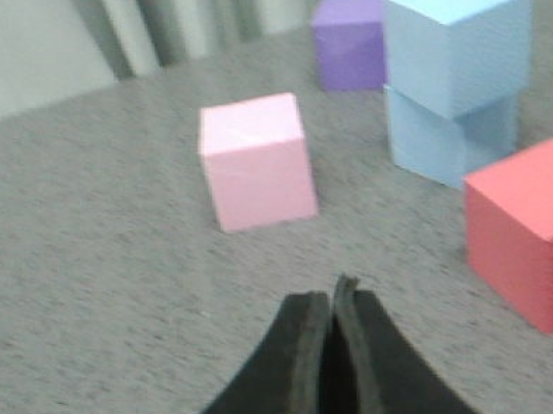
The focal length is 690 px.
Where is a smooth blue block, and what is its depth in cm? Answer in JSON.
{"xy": [456, 27], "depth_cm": 36.3}
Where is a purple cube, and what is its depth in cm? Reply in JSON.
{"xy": [347, 23], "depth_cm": 54.2}
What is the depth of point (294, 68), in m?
0.63
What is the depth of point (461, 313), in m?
0.35
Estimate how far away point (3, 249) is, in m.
0.46
